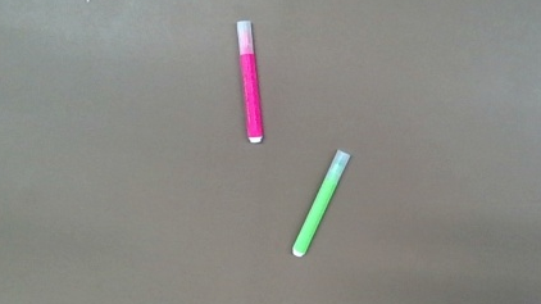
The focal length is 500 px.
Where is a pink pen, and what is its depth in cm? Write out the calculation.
Position in the image: (242, 27)
Edges: (244, 20), (256, 143)
Size in the image = √((256 - 244)² + (143 - 20)²) = 124 px
Physical size ≈ 13.3 cm
Depth = focal length · physical size / size in the image = 500 · 13.3 / 124 = 53.6 cm
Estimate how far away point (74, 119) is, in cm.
56.1
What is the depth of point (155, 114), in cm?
56.0
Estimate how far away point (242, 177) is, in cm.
57.1
